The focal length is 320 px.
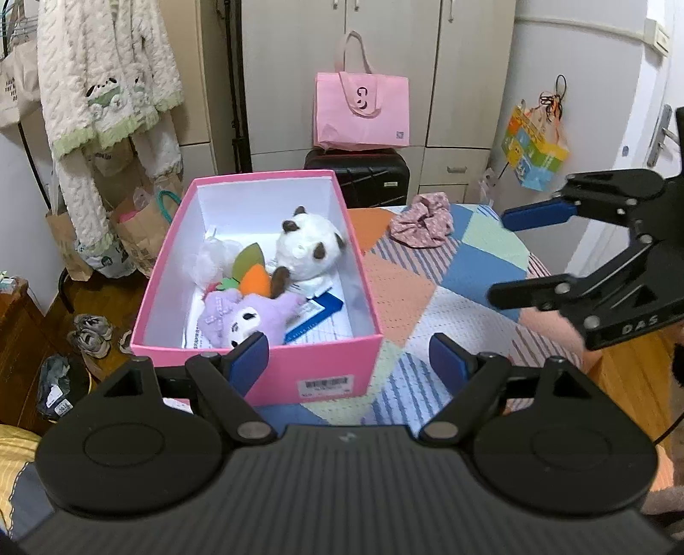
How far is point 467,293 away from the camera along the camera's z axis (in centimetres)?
41.6

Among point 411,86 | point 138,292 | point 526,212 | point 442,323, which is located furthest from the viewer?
point 138,292

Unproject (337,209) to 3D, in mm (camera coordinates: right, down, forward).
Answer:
(-10, -68, 392)

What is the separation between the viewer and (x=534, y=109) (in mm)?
860

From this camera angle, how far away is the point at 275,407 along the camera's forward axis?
284 mm

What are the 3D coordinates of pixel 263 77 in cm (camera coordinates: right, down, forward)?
(-27.2, -62.9, 91.5)

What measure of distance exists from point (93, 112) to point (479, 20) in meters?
1.30

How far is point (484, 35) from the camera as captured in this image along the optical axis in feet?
2.94

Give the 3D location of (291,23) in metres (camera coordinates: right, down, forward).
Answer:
(-0.174, -0.781, 0.806)

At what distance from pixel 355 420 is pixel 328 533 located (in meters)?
0.27

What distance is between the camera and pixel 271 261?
1.426 ft

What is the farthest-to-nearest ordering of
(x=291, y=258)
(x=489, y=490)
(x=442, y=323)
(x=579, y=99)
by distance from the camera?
(x=579, y=99) > (x=442, y=323) > (x=291, y=258) > (x=489, y=490)

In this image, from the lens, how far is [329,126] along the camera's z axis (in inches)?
37.65

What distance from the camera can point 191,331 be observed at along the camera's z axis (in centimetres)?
33.3

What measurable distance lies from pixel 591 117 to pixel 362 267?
3.078ft

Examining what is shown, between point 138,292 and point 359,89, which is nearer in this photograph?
point 359,89

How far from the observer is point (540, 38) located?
2.586ft

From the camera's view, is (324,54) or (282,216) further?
(324,54)

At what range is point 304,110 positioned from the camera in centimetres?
102.5

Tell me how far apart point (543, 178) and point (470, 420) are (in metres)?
1.10

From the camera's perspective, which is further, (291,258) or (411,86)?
(411,86)

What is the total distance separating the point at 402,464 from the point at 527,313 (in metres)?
0.42

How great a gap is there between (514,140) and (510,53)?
0.45 m
